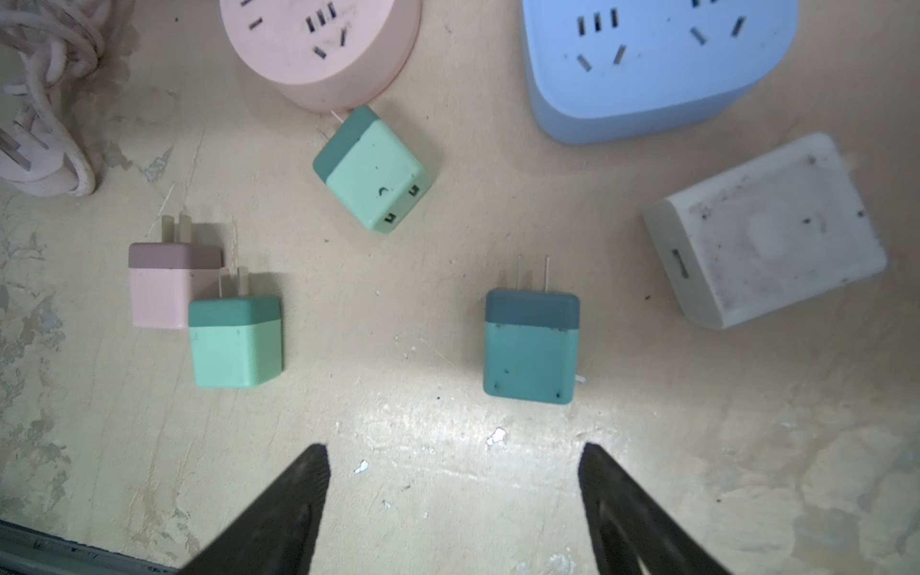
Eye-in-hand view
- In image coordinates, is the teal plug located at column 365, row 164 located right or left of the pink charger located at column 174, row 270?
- Right.
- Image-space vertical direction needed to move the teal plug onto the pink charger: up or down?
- Down.
